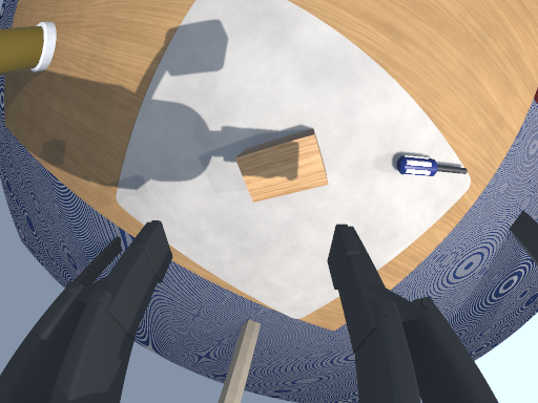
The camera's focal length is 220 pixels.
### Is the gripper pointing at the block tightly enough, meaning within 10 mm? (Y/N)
N.

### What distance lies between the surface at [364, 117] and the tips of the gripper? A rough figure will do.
154 mm.

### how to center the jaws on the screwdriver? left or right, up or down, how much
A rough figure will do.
150 mm right, 7 mm up.

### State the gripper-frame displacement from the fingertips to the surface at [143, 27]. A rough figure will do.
127 mm left, 145 mm up, 158 mm forward.

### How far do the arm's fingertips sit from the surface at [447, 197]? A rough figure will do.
228 mm.

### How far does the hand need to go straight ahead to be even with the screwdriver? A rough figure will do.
87 mm.

